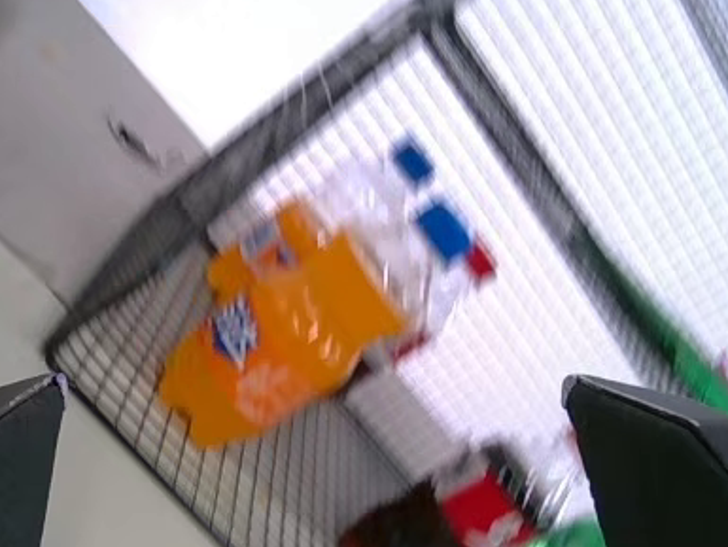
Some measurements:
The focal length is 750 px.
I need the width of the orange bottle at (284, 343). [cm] 6.1 centimetres
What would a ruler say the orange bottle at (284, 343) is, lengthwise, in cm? 11.2 centimetres
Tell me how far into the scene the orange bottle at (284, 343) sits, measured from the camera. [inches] 13.3 inches
